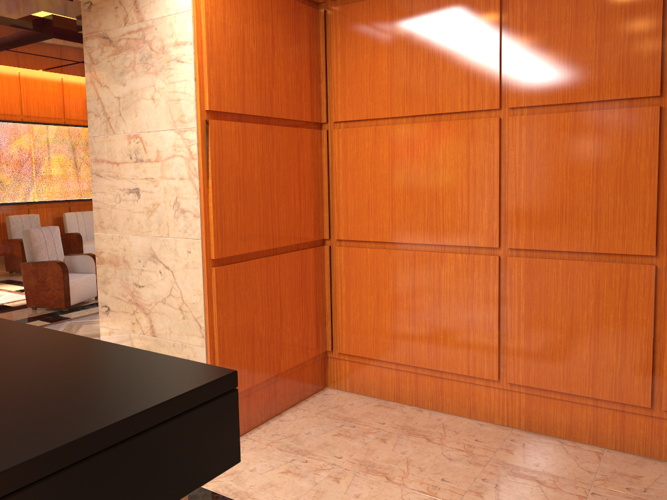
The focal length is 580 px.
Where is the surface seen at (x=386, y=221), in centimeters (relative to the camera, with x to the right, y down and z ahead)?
(34, -4, 375)

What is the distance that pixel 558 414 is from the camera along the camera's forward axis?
3.29m

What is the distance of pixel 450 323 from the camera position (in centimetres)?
357

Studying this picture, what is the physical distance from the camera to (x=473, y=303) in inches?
137

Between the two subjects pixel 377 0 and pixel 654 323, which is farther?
pixel 377 0

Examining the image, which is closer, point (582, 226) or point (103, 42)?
point (582, 226)

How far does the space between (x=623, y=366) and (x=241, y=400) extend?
212 cm

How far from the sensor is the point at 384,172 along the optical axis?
3.73 metres

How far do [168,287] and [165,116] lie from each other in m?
0.96

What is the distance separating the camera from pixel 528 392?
3364mm

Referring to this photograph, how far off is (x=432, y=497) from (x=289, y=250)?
169 centimetres

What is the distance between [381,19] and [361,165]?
0.92 m

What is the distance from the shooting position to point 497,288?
11.1ft

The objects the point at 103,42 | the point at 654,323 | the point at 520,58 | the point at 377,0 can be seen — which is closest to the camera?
the point at 654,323

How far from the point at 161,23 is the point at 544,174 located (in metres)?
2.25

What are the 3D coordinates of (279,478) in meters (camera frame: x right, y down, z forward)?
(-0.28, 1.28, 2.94)

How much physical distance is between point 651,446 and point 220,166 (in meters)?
2.73

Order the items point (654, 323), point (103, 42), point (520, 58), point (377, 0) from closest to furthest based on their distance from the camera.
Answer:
point (654, 323)
point (520, 58)
point (103, 42)
point (377, 0)

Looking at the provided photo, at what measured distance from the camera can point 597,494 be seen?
2.73m

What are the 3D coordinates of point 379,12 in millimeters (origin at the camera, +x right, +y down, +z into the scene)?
(290, -1355, 3648)

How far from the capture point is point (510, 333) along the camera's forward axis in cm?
337

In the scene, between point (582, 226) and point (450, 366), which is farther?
point (450, 366)

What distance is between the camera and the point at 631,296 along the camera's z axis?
3006 mm
